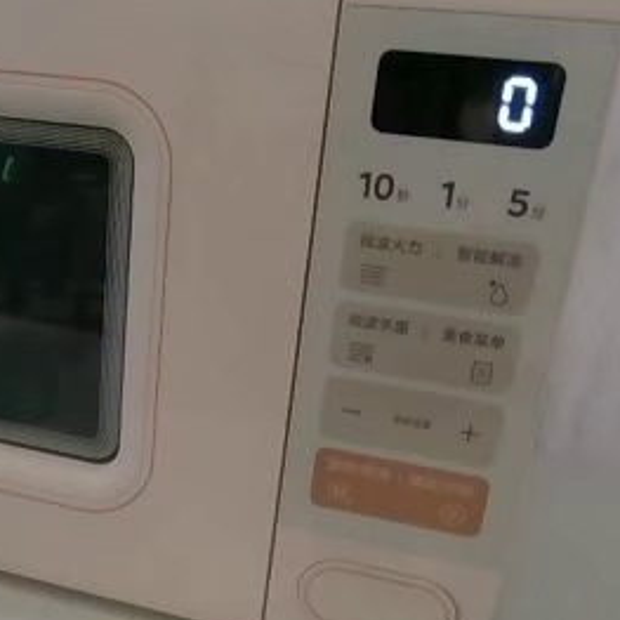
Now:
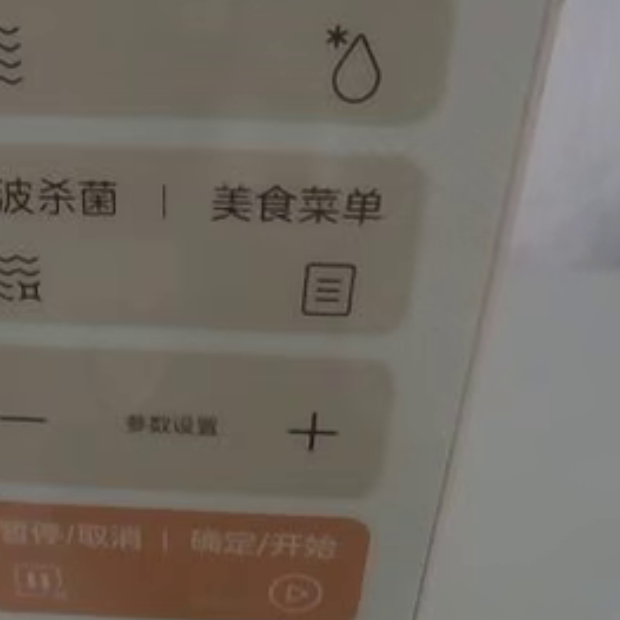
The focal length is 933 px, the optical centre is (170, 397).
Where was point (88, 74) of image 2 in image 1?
[406, 285]
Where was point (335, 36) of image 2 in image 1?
[492, 283]
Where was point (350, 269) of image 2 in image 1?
[490, 365]
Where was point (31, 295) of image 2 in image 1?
[367, 360]
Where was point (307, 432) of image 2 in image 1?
[467, 433]
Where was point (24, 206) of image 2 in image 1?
[373, 326]
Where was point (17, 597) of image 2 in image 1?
[326, 499]
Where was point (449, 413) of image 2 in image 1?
[526, 433]
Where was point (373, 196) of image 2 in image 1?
[502, 339]
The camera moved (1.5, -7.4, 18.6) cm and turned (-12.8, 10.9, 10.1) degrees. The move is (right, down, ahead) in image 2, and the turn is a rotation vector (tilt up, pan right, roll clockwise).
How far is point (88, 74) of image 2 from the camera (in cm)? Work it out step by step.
Match in image 1: (406, 285)
Lens distortion: small
Corrected for the turn = (406, 285) rotated by (12.8, -10.9, -10.1) degrees = (189, 45)
Shift in x = 189 - 88 = 101 px
Pixels from centre = 189 - 170 = 19 px
Depth = (focal length · move right - pixels from centre · move ahead) / shift = (933 · 1.5 - 19 · 18.6) / 101 = (1399.5 - 353.4) / 101 = 1046.1 / 101 = 10.4 cm
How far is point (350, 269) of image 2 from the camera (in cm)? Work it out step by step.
Match in image 1: (490, 365)
Lens distortion: small
Corrected for the turn = (490, 365) rotated by (12.8, -10.9, -10.1) degrees = (282, 117)
Shift in y = 117 - 269 = -152 px
Pixels from centre = 117 - 397 = -280 px
Depth = (focal length · move down - pixels from centre · move ahead) / shift = (933 · (-7.4) - (-280) · 18.6) / (-152) = (-6904.2 - (-5208)) / (-152) = -1696.2 / (-152) = 11.2 cm
